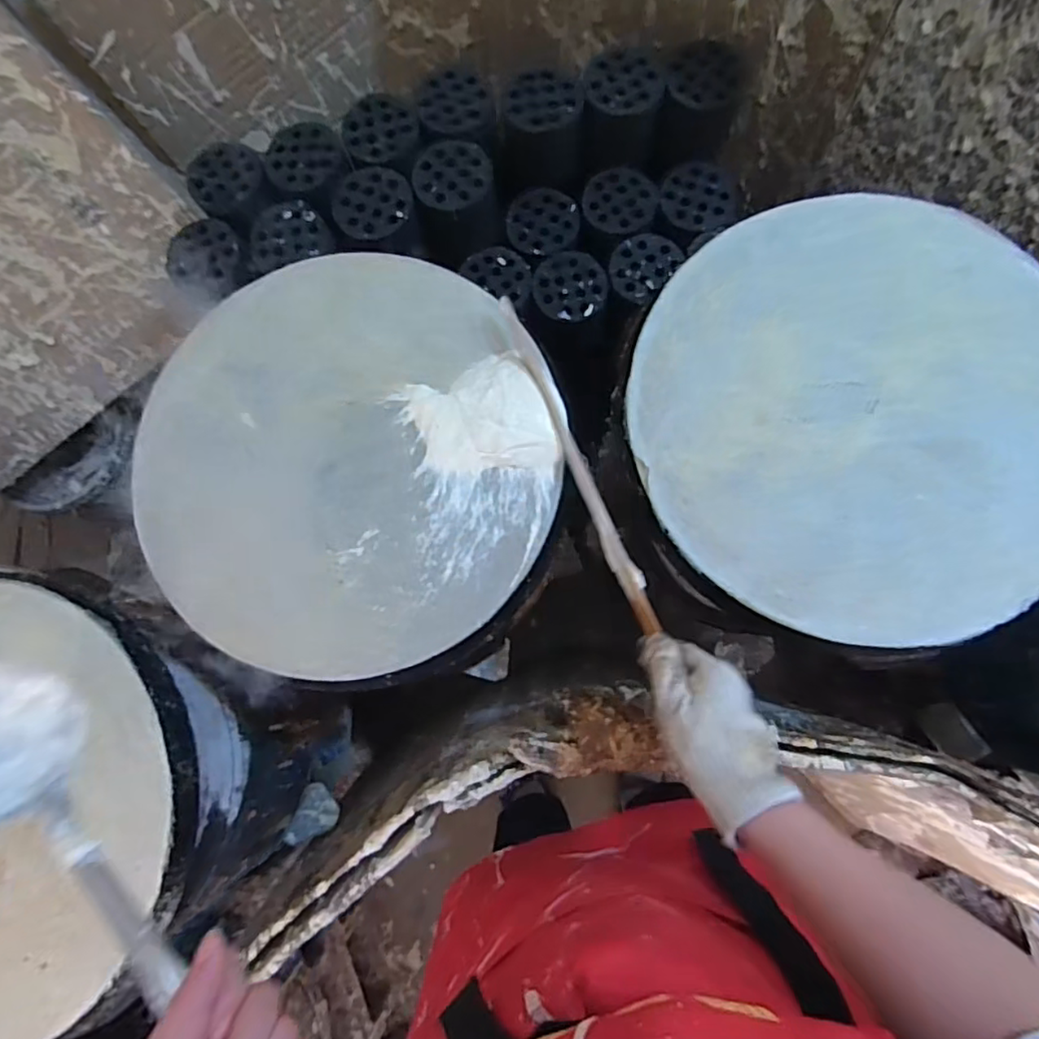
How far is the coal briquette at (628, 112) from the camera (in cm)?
79.2
